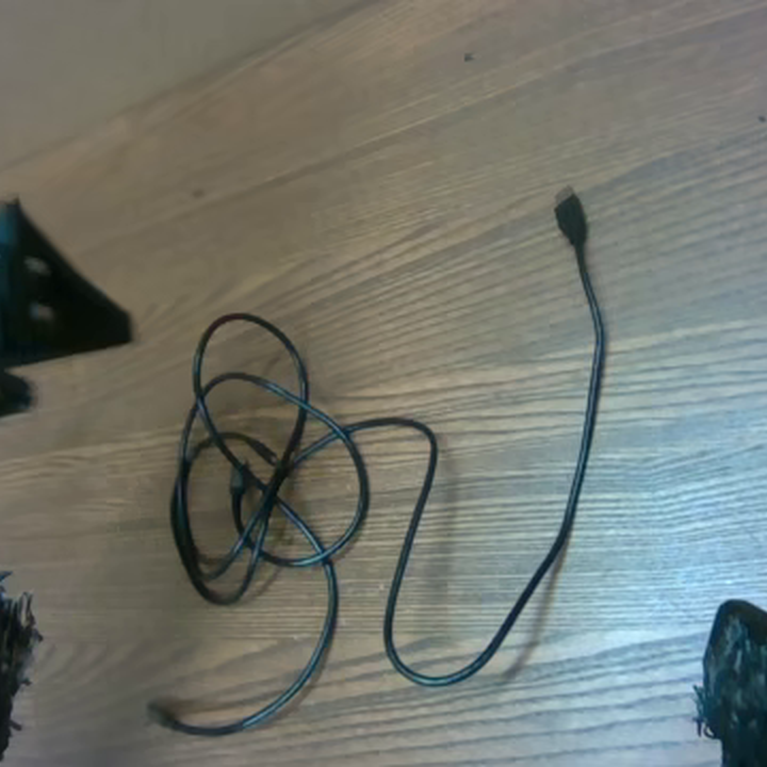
Does aligning the hand with the small plug at (572, 216) involve moving right? Reply YES or NO. -> YES.
